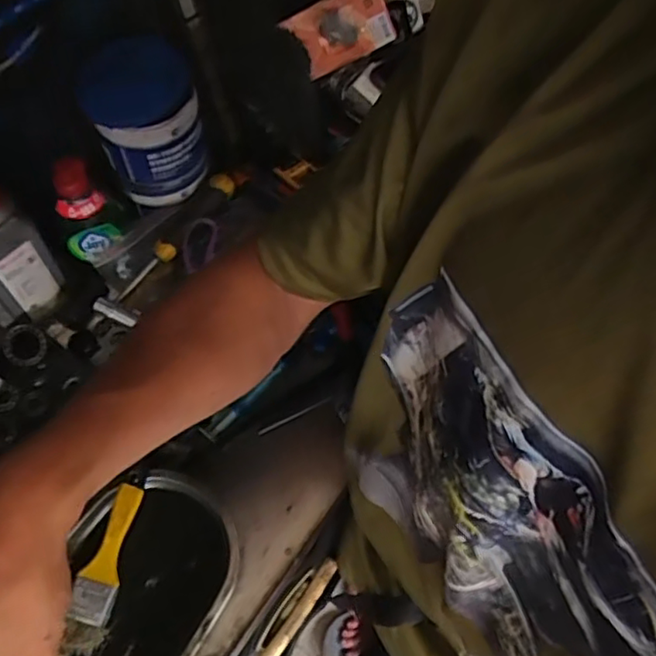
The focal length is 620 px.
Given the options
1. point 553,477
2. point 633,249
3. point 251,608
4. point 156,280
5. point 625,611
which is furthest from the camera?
point 156,280

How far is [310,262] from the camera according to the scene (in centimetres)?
37.3

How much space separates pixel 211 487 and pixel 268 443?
0.225 ft

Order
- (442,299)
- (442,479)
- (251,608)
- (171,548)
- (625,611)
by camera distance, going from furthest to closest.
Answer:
(171,548), (251,608), (442,479), (442,299), (625,611)

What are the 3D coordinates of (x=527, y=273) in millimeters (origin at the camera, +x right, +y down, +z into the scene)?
(78, -21, 245)

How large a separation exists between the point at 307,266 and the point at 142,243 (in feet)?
1.124

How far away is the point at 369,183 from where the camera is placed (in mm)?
327

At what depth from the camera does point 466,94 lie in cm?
26.1

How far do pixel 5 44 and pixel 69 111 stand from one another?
0.267 feet

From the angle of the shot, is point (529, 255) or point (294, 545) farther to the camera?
point (294, 545)

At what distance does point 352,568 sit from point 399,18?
63.4 cm

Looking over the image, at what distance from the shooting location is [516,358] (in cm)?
25.2

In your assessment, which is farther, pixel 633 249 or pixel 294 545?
pixel 294 545

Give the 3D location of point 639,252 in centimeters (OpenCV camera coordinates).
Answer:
(10.2, -2.5, 20.6)

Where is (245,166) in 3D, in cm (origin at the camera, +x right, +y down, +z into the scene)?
(-9.1, -17.8, 68.7)

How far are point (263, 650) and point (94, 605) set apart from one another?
0.188 m

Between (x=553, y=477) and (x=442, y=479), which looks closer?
(x=553, y=477)

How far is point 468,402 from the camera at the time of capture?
0.944 feet

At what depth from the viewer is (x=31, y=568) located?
26.2 cm

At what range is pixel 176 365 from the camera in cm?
35.0

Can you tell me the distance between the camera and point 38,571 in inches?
10.40

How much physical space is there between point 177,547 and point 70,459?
849 mm

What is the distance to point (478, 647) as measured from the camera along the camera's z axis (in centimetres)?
40.4
